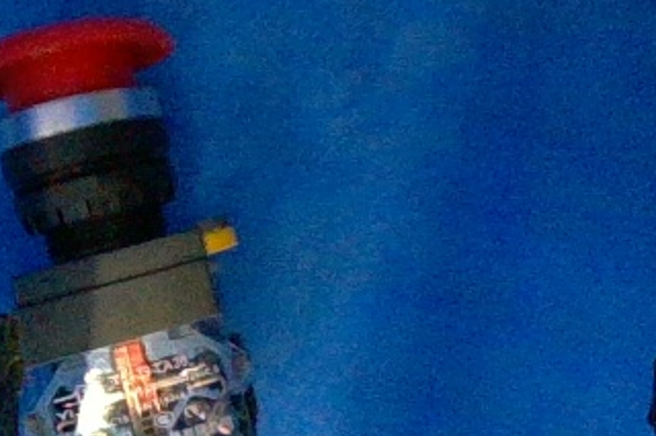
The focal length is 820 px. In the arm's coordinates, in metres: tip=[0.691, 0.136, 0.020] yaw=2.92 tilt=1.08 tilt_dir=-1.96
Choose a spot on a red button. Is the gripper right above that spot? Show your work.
Red button: at (113, 277)
Going straight down, the gripper lands at: (248, 433)
Error right in the picture ≈ -0.028 m
Error up in the picture ≈ 0.020 m
Picture right, in the arm's axes = (cos(yaw), sin(yaw)) = (cos(2.92), sin(2.92)) = (-0.976, 0.220)
Picture up, in the arm's axes = (-sin(yaw), cos(yaw)) = (-0.220, -0.976)
Move = error right * picture right + error up * picture up = -0.028 * (-0.976, 0.220) + 0.020 * (-0.220, -0.976) = (0.023, -0.026) m
Goal = tip + move = (0.691, 0.136) + (0.023, -0.026) = (0.714, 0.110) m
Length of the move = sqrt(0.023^2 + (-0.026)^2) = 0.035 m
Lined up (within 0.02 m)? 0.035 >= 0.02, so no
